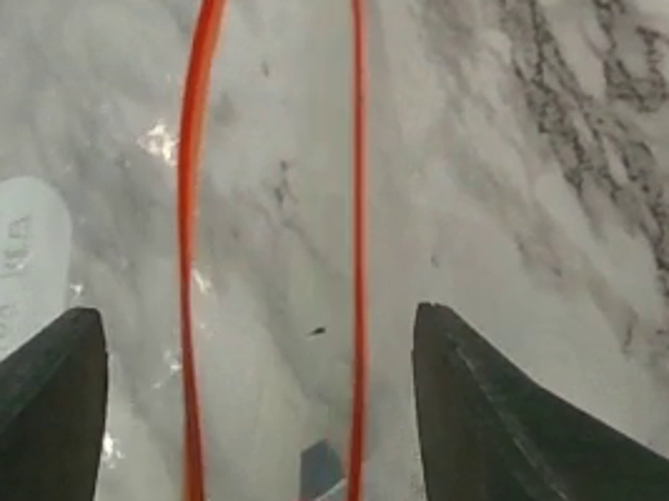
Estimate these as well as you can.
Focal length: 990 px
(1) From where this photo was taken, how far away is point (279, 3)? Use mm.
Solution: ~316mm
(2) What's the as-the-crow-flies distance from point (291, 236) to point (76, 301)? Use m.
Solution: ~0.136m
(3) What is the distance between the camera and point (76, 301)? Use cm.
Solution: ~41.6cm
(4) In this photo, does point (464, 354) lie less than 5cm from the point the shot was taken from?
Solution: No
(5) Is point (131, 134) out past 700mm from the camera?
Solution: No
